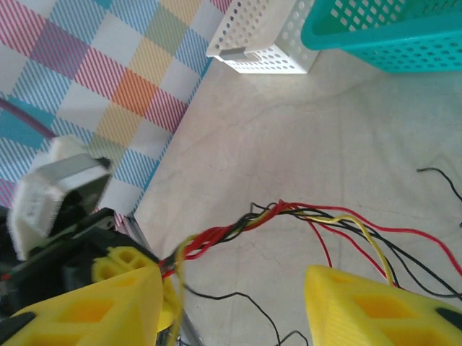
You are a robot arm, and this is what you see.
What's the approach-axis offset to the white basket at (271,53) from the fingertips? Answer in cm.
Around 36.0 cm forward.
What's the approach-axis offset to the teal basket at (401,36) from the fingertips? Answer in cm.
Around 15.1 cm forward.
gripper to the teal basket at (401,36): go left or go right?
I'm going with right.
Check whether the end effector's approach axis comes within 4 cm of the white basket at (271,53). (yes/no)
no
